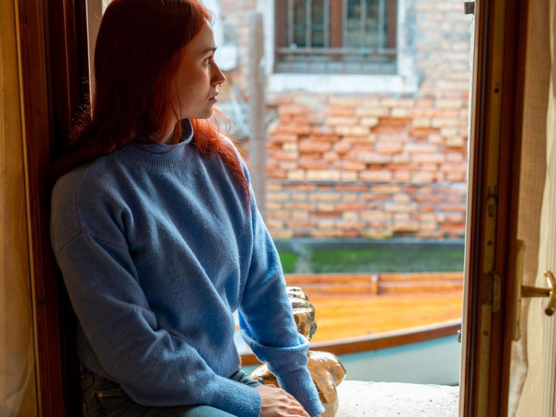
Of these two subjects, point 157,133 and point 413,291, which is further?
point 413,291

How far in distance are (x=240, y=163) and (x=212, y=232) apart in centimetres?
17

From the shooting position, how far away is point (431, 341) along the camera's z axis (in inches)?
133

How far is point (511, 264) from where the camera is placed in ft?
2.86

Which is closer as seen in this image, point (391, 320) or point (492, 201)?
point (492, 201)

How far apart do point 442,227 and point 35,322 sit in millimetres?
3908

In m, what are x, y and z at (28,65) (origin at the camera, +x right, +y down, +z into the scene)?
(-0.37, -0.21, 1.00)

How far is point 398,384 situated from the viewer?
2052mm

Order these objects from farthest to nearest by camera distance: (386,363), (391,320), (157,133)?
(391,320), (386,363), (157,133)

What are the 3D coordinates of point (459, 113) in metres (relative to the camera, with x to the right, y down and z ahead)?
(1.22, -0.64, 4.51)

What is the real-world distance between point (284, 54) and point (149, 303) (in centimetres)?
385

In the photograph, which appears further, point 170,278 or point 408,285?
point 408,285

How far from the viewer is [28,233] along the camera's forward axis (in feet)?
3.40

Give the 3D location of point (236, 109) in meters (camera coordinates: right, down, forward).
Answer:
(-0.28, -0.68, 4.59)

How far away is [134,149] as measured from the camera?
103 cm

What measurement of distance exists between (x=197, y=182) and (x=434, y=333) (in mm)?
2537

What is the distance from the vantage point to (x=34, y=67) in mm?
1007

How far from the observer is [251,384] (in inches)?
45.2

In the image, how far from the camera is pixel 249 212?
1.17 metres

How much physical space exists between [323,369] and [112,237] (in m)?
0.94

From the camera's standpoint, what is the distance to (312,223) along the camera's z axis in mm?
4630

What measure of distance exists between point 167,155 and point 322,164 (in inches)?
140

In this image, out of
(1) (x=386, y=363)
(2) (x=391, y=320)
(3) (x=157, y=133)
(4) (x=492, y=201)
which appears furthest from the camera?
(2) (x=391, y=320)
